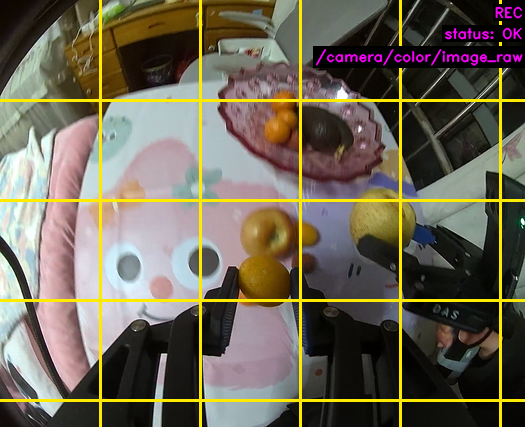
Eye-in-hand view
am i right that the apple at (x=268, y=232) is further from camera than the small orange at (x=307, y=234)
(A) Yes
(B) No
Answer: B
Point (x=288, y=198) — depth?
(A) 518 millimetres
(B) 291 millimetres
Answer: B
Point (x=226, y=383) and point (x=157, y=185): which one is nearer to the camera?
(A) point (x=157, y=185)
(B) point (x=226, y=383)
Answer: B
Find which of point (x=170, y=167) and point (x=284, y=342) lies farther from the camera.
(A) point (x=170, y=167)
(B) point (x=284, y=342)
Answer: A
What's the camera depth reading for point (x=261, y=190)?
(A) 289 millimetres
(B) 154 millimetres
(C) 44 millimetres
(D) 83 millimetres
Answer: A
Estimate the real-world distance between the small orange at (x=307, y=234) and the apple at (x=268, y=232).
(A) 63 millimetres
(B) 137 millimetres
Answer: A
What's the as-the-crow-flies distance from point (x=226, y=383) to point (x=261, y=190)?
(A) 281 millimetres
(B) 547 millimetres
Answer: A
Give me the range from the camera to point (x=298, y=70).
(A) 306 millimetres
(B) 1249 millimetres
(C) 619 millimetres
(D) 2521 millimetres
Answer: A
